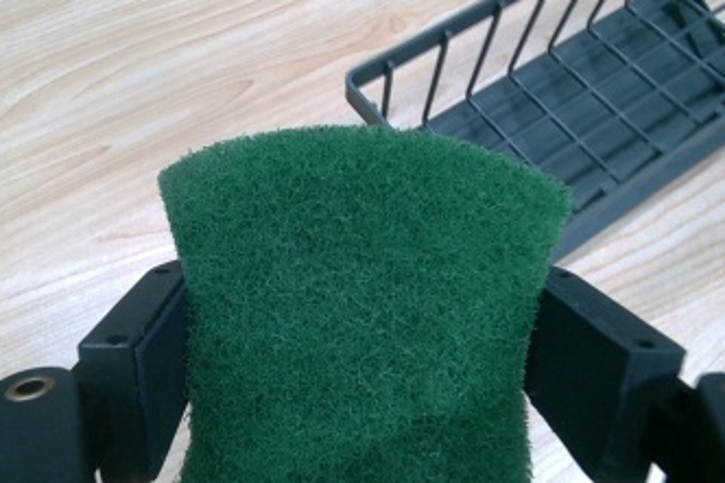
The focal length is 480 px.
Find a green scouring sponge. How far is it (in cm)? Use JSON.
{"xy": [365, 234], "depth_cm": 7.5}
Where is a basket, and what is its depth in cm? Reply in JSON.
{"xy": [638, 86], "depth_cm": 26.5}
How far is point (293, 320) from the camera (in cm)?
7.7
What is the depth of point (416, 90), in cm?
29.4
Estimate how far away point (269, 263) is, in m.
0.077
